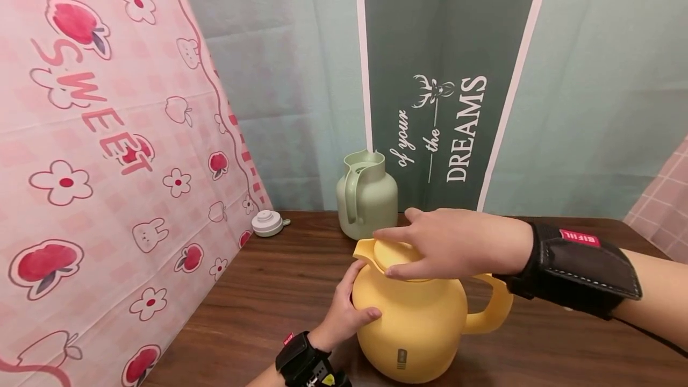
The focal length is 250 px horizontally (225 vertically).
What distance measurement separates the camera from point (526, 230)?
0.624ft

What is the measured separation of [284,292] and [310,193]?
1.142 ft

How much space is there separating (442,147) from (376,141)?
16.6 centimetres

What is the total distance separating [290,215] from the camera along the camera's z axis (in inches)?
31.59

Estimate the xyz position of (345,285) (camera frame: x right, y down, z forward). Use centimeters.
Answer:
(1.0, 15.1, 36.9)

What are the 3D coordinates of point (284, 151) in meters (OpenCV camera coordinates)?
(-0.151, -0.132, 0.697)

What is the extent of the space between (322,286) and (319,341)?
21.7 cm

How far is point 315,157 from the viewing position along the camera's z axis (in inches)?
27.59

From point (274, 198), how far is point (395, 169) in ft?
1.337

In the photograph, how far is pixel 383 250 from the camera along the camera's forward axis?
1.001 feet

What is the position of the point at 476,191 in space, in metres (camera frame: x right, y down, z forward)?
(0.384, -0.009, 0.692)

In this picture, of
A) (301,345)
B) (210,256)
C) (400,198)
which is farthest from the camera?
(400,198)

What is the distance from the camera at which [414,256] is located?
284 millimetres

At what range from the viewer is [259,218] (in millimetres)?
720

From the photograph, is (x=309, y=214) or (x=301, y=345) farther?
(x=309, y=214)

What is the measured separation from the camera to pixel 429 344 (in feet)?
0.973

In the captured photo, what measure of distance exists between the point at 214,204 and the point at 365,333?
0.462 meters

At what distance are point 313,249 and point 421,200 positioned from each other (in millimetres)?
344

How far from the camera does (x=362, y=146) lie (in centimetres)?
66.8

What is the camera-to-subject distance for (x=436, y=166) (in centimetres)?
66.3

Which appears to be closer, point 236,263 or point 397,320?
point 397,320

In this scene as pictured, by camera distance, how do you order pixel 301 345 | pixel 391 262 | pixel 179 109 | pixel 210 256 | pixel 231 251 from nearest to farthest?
pixel 391 262 → pixel 301 345 → pixel 179 109 → pixel 210 256 → pixel 231 251

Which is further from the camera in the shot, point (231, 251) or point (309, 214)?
point (309, 214)
